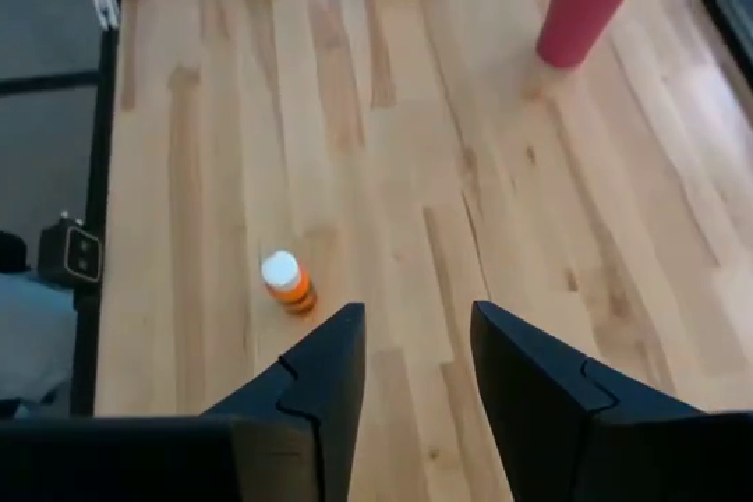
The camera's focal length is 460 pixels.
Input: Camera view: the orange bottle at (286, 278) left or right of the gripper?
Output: left
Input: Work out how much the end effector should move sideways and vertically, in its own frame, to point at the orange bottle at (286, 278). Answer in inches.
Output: 3.3 inches left; 3.3 inches down
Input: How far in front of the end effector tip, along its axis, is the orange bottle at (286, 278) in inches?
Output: approximately 8.2 inches
